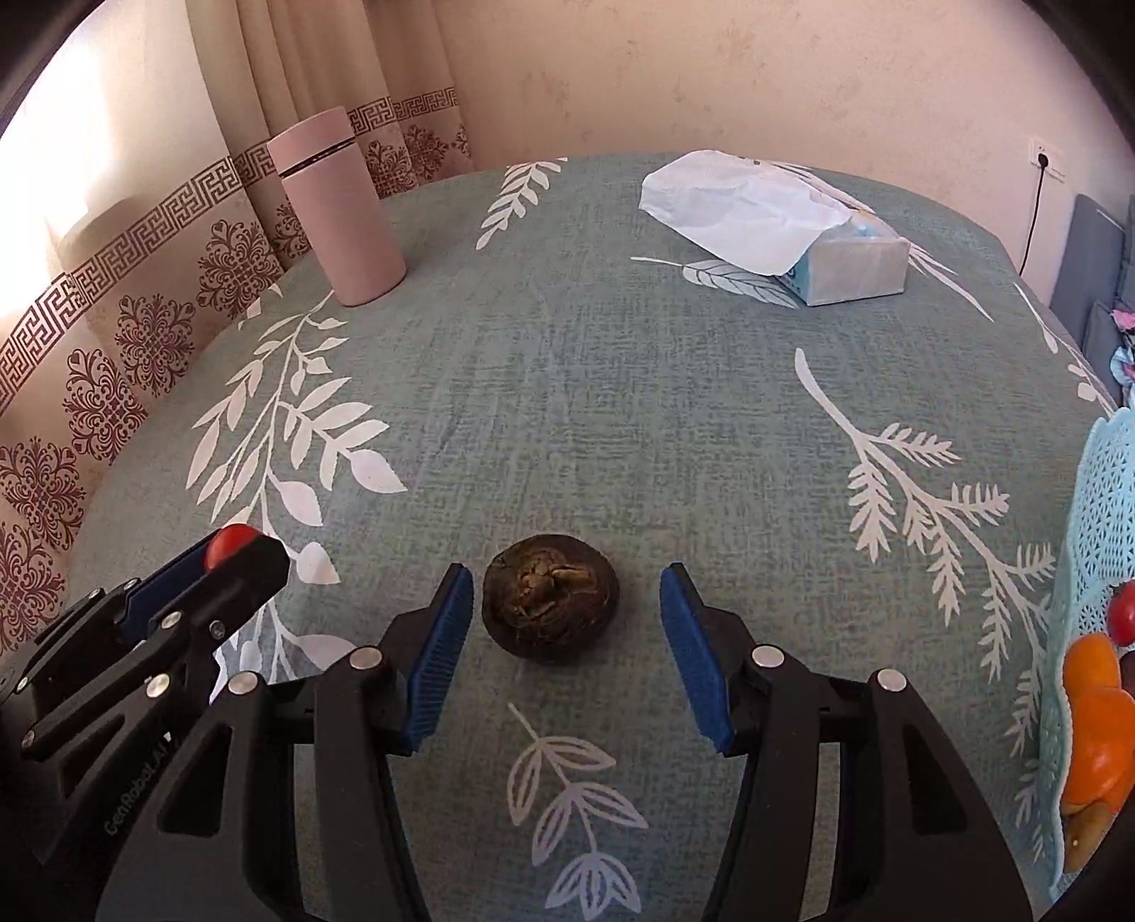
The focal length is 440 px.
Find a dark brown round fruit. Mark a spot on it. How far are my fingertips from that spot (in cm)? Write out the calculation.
Where the fingertips would meet: at (565, 585), depth: about 12.9 cm
Dark brown round fruit: at (550, 606), depth: about 11.6 cm
Forward = object depth - fingertip depth = 11.6 - 12.9 = -1.3 cm
Right of the fingertips: about -0.4 cm
Down from the fingertips: about 0.2 cm
Distance = sqrt(forward^2 + right^2 + down^2) = sqrt((-1.3)^2 + (-0.4)^2 + 0.2^2) = 1.4 cm
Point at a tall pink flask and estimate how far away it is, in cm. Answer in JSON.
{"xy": [335, 205], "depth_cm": 24.1}
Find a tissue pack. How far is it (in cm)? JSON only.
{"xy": [774, 223], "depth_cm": 18.5}
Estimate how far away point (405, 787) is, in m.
0.103
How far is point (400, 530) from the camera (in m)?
0.165
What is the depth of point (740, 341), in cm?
19.5
